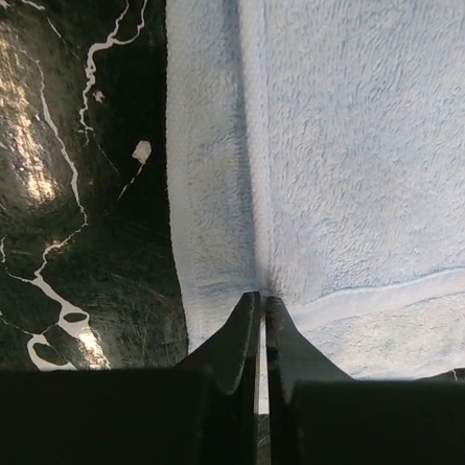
Input: remaining TCP advance to the cloth at (394, 157) in cm? No need to be exact.
Output: 4 cm
Input: Left or right: where is the cloth at (394, 157) relative to the jaws?
Output: Right
